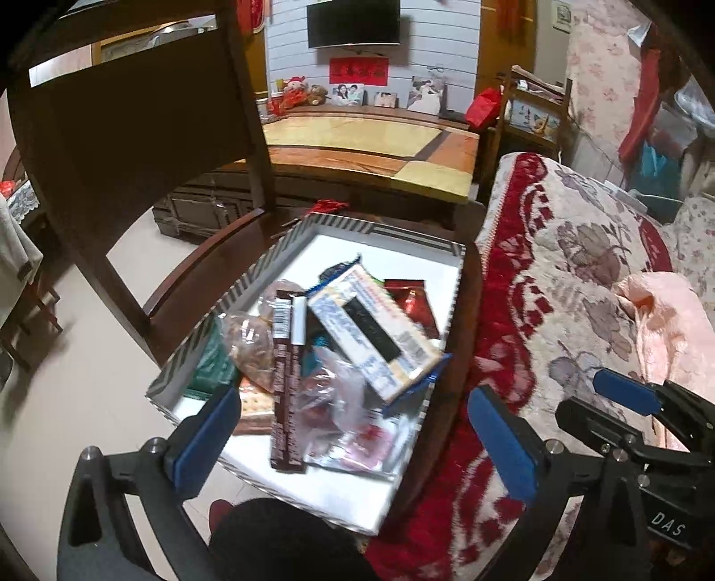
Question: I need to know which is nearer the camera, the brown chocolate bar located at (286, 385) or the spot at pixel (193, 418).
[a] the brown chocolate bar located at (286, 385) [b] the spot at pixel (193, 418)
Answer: b

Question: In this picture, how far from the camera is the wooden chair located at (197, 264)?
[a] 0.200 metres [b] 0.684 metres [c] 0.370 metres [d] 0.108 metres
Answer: c

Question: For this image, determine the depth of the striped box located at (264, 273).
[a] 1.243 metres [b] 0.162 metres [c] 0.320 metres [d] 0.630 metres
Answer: c

